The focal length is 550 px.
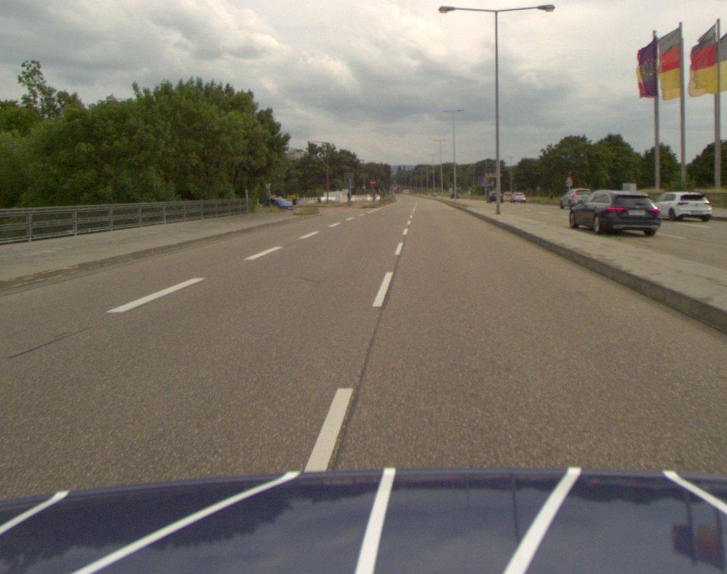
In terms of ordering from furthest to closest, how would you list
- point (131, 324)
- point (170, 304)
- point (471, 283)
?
point (471, 283) → point (170, 304) → point (131, 324)

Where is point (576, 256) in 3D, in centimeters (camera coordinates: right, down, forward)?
(432, -63, 1088)

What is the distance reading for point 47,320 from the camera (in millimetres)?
8271

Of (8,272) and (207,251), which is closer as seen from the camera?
(8,272)

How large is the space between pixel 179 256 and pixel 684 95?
60.2 meters

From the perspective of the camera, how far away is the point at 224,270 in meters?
12.6

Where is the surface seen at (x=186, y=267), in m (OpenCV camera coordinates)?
(-4.24, -0.53, 13.49)

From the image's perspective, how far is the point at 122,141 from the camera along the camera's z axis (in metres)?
27.2

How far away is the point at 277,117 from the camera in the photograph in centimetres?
4118

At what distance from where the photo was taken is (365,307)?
316 inches

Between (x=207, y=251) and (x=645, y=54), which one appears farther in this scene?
(x=645, y=54)

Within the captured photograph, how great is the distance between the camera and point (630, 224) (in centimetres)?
1482

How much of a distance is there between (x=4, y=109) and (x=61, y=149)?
4844 cm

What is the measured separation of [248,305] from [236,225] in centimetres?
1793

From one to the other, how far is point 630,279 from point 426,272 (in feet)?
13.2

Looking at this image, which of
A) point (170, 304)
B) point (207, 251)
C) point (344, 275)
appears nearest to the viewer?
point (170, 304)

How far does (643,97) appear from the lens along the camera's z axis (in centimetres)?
6228

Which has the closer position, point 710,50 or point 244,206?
point 244,206

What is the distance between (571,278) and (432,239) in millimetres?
8847

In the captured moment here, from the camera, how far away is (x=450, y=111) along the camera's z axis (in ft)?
187

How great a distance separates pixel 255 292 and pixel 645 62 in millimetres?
65360

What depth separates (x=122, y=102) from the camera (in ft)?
93.1

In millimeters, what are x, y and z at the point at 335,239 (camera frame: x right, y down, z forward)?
(-952, -1713, 19155)
